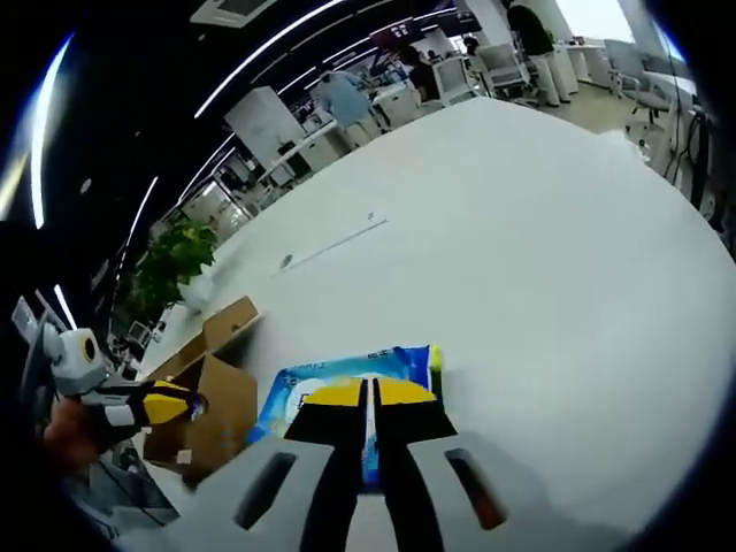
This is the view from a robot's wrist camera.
What is the distance between the camera and pixel (342, 373), in millimeters? Leave out the unit. -> 198
Find which of the wet-wipe pack near (334, 370) and pixel (407, 201) lies farther from the camera. -> pixel (407, 201)
What's the z-distance of pixel (263, 267) from the camera, in millimeters? Leave out the unit. -> 569
Is the shoe box near (214, 385) farther from the camera than pixel (536, 403)? -> Yep.
